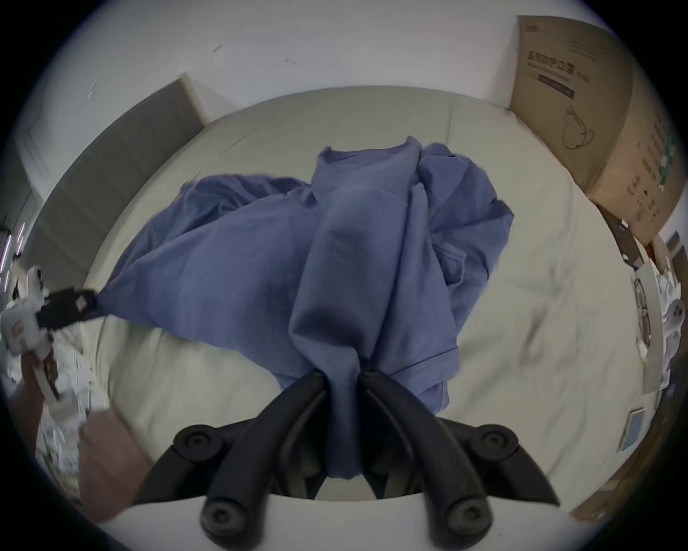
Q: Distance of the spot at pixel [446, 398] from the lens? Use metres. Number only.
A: 0.121
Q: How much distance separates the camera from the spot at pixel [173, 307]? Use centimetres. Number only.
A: 16.5
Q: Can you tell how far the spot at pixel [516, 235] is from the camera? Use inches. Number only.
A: 6.9
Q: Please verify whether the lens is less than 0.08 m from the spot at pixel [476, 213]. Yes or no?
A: No
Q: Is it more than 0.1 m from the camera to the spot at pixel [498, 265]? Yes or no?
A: Yes
